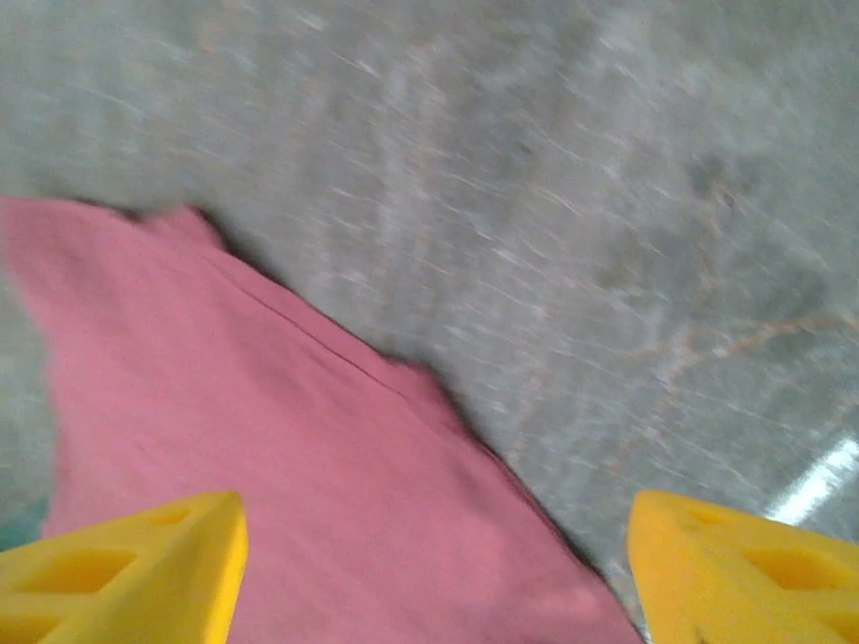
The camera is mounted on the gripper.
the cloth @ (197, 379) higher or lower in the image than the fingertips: Higher.
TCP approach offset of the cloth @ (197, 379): 24.6 centimeters.
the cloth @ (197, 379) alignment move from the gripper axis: Left 16.9 centimeters and down 12.9 centimeters.
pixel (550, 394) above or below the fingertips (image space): Above.
